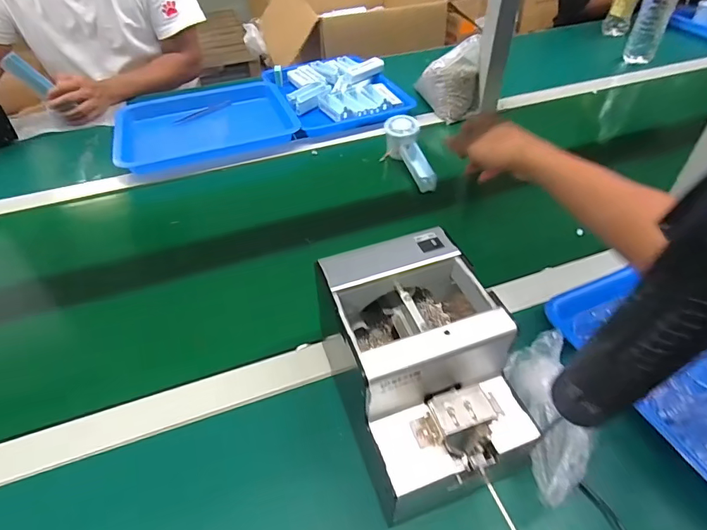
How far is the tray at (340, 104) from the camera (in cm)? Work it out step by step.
Edges: (262, 73), (417, 105)
True span ≈ 34.6 cm
Apparent span = sqrt((417 - 262)^2 + (105 - 73)^2) = 158 px
Focal length ≈ 430 px
Distance = focal length * true span / apparent span = 430 * 34.6 / 158 = 94.2 cm
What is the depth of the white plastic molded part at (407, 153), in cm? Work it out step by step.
Edges: (395, 115), (421, 193)
True span ≈ 14.1 cm
Apparent span = sqrt((421 - 395)^2 + (193 - 115)^2) = 82 px
Distance = focal length * true span / apparent span = 430 * 14.1 / 82 = 73.9 cm
